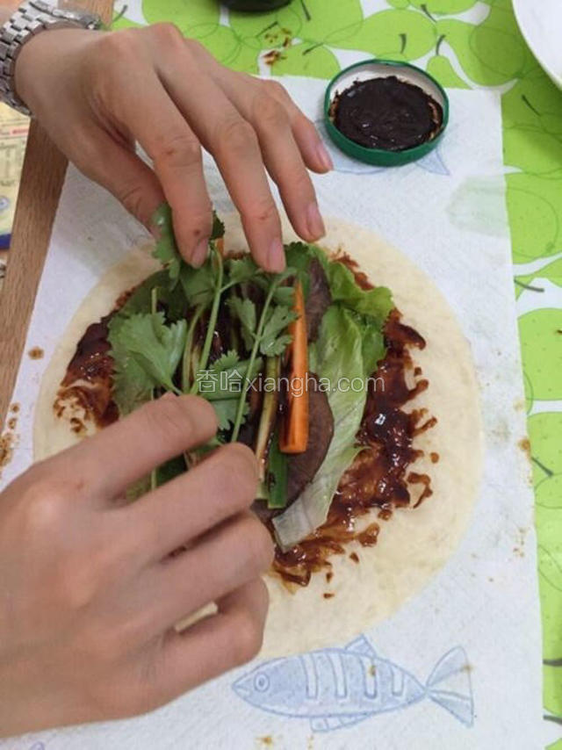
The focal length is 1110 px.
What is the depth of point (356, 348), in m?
0.530
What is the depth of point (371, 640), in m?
0.493
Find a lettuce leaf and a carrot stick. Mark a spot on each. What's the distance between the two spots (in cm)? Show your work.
Lettuce leaf: pixel (345, 422), depth ≈ 52.4 cm
Carrot stick: pixel (297, 383), depth ≈ 50.6 cm
Difference across the image ≈ 3.0 cm
Depth difference = 52.4 − 50.6 = 1.8 cm
Distance = √(difference across the image² + depth difference²) = √(3.0² + 1.8²) = 3.5 cm
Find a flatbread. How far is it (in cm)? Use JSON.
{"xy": [407, 527], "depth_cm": 51.6}
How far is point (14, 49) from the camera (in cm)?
54.6
